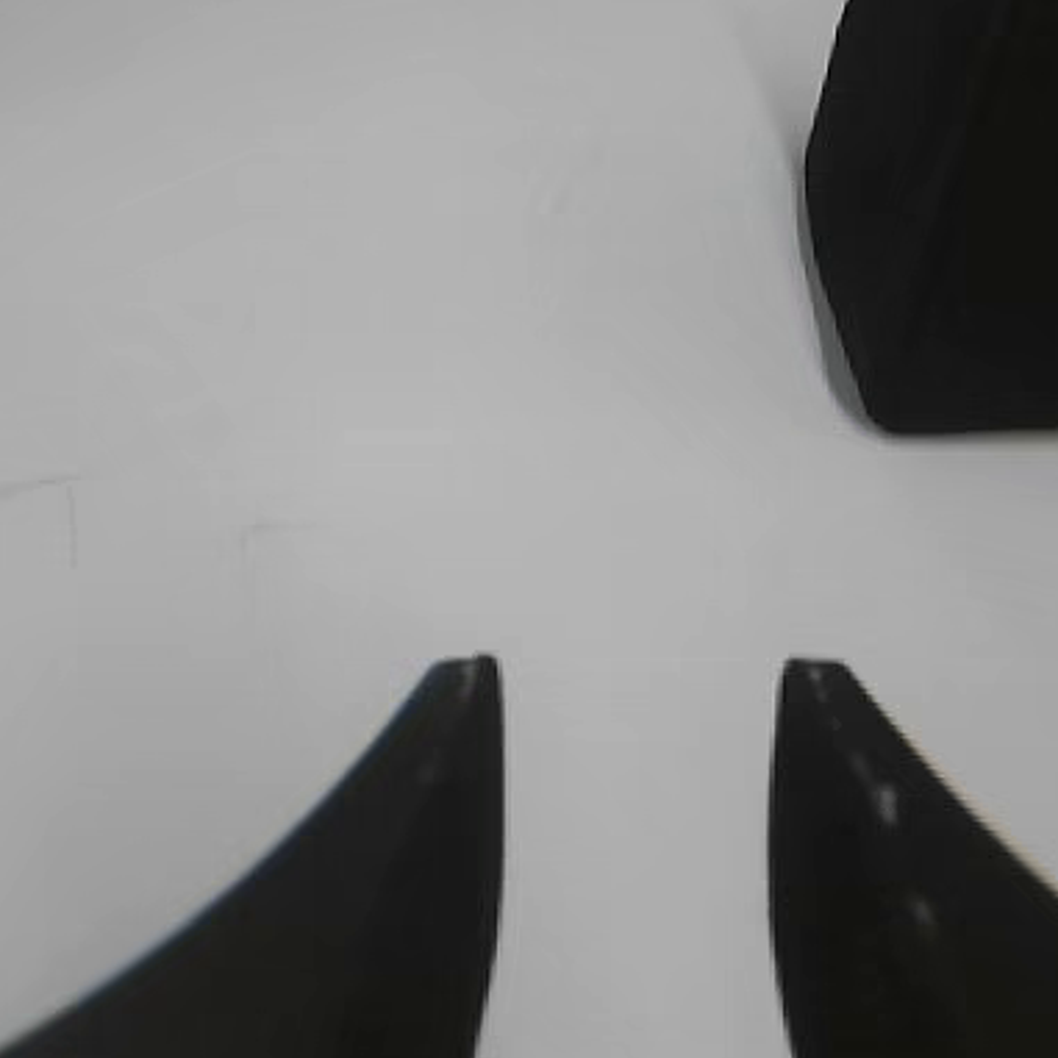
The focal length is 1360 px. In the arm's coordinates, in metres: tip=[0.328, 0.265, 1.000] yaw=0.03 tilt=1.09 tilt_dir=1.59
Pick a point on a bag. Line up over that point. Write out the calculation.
Bag: pixel (1001, 104)
Where the gripper would land: below the picture
Gap right in the picture ~ 0.095 m
Gap up in the picture ~ 0.228 m
Picture right, in the arm's axes = (cos(yaw), sin(yaw)) = (cos(0.03), sin(0.03)) = (1.000, 0.030)
Picture up, in the arm's axes = (-sin(yaw), cos(yaw)) = (-0.030, 1.000)
Move = gap right * picture right + gap up * picture up = 0.095 * (1.000, 0.030) + 0.228 * (-0.030, 1.000) = (0.088, 0.231) m
Target = tip + move = (0.328, 0.265) + (0.088, 0.231) = (0.416, 0.496) m
Length of the move = sqrt(0.088**2 + 0.231**2) = 0.247 m
Lined up to begin with (within 0.02 m)? 0.247 >= 0.02, so no
